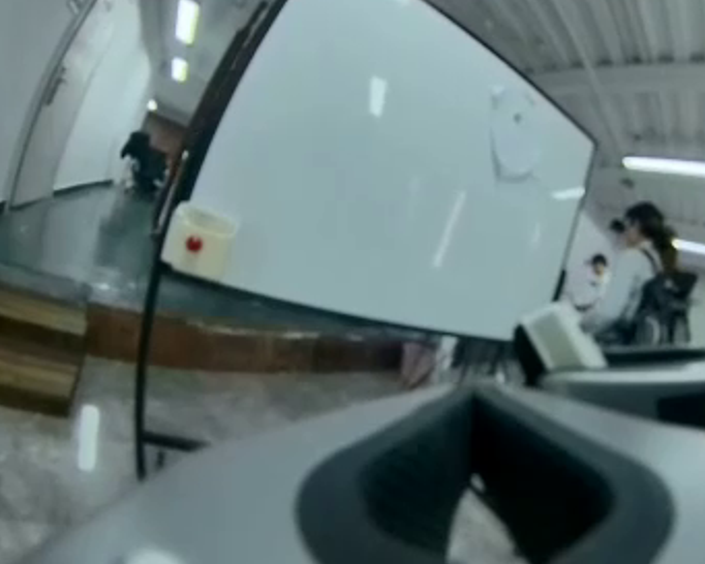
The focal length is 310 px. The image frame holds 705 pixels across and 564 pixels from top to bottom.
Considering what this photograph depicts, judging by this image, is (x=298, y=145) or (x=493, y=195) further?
(x=493, y=195)

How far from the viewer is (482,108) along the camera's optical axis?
790mm

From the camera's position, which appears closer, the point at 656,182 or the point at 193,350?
the point at 193,350

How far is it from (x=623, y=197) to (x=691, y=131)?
1705 mm

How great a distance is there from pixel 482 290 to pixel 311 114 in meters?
0.714

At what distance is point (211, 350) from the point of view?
194.8cm

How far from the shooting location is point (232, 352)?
200.5 centimetres

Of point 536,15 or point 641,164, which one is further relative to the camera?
point 641,164

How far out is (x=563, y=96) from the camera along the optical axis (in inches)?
81.73

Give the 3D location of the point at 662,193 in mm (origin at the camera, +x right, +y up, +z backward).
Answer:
(4051, 1113, -2659)

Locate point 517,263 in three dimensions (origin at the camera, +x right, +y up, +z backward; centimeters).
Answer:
(55.3, 5.3, -95.7)

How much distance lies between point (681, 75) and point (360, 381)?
3.285 m

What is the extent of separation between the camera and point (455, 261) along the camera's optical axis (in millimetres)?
891

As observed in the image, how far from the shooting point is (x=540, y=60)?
194.1 cm

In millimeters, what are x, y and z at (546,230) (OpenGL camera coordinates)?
(689, 177, -961)

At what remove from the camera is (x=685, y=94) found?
1.193 meters

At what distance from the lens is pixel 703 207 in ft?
7.794

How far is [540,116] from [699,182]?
3.503 m

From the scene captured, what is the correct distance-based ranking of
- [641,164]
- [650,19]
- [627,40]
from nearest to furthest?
1. [650,19]
2. [627,40]
3. [641,164]

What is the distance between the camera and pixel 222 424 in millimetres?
1571

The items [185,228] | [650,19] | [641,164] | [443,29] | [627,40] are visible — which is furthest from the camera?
[641,164]

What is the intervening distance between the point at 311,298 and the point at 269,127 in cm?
41.5

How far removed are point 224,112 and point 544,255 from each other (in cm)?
108.3
